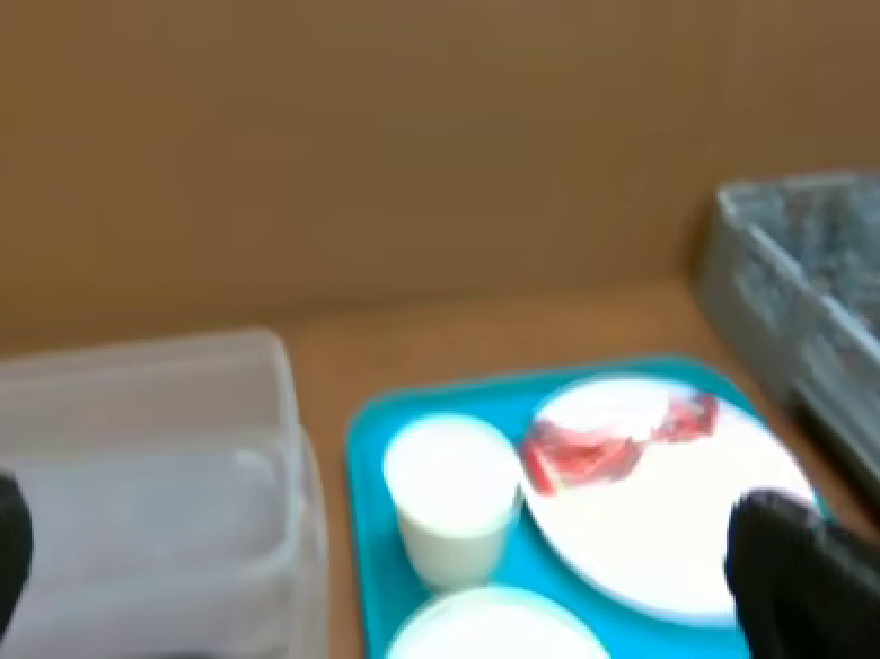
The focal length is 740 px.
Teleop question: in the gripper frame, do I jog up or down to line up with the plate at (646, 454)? Down.
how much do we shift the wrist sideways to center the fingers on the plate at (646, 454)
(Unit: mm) 173 millimetres to the right.
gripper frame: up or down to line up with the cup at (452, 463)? Down.
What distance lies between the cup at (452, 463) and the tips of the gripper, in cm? About 34.3 centimetres.
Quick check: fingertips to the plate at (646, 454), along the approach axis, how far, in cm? About 30.3 centimetres.
